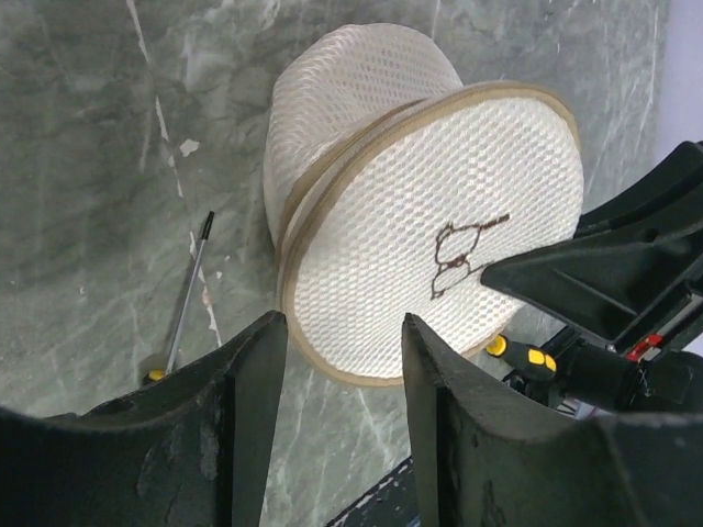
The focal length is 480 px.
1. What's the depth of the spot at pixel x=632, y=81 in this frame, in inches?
19.6 in
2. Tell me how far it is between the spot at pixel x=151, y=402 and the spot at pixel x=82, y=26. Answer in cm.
15.9 cm
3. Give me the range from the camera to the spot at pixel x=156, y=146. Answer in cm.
19.9 cm
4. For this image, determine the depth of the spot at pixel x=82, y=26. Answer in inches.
6.9 in
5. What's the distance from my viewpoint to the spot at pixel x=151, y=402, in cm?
7.8 cm
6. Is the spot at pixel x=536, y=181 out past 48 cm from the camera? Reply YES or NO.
NO
